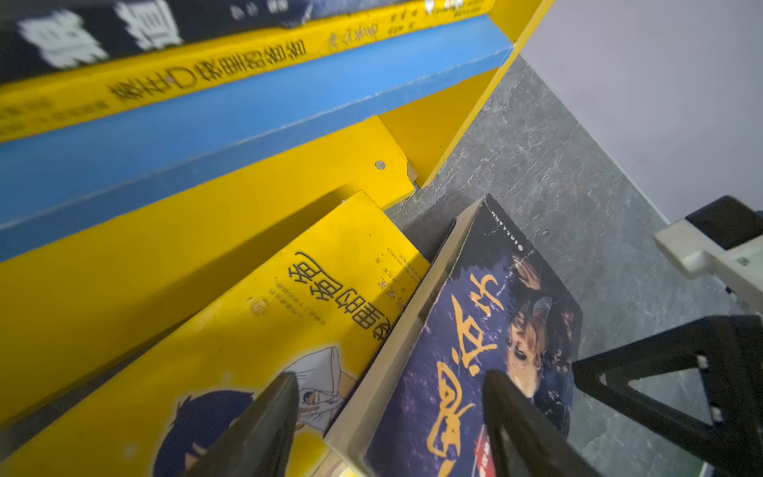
Query: Which way does the yellow book at (306,318) slide in the picture if it's pulled toward the black wolf-cover book at (504,318), right or left?
Result: right
Query: To approach the yellow book at (306,318) from its side facing away from the gripper, should you come in from the left or right, in the camera's view?
Result: left
